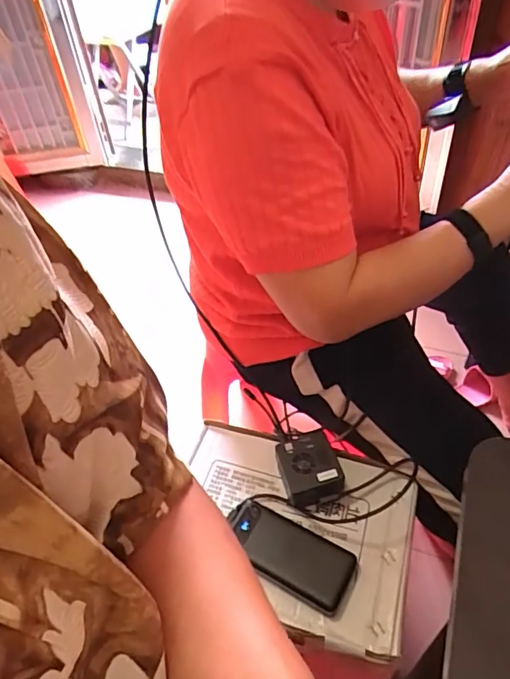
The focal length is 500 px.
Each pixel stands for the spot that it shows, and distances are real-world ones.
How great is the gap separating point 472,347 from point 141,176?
1.459 m

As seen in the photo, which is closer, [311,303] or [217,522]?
[217,522]

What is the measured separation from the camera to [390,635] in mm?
557

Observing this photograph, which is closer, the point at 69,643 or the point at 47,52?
the point at 69,643

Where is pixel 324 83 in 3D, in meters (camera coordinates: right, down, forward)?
(0.067, -0.248, 0.484)

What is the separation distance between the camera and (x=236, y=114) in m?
0.452

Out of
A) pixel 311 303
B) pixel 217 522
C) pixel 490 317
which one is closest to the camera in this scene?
pixel 217 522

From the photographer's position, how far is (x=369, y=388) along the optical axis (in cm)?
77.8

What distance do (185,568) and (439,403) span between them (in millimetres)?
567

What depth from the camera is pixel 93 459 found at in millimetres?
245

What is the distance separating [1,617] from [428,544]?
3.332 ft

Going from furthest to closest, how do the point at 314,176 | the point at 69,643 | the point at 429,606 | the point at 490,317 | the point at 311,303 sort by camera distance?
1. the point at 490,317
2. the point at 429,606
3. the point at 311,303
4. the point at 314,176
5. the point at 69,643

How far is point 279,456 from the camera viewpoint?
0.675 metres

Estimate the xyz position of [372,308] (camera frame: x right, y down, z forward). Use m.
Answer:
(0.126, -0.034, 0.535)

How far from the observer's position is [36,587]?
201 millimetres

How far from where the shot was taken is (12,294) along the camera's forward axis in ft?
0.662

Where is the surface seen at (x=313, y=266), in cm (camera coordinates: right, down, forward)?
(6.2, -7.8, 53.2)

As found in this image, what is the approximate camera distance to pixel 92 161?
2061mm

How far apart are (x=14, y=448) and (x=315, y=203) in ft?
1.285

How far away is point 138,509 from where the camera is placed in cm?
27.7

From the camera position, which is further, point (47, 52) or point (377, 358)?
point (47, 52)

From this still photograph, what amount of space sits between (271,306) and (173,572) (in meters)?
0.435

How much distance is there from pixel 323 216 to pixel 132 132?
213.3 centimetres
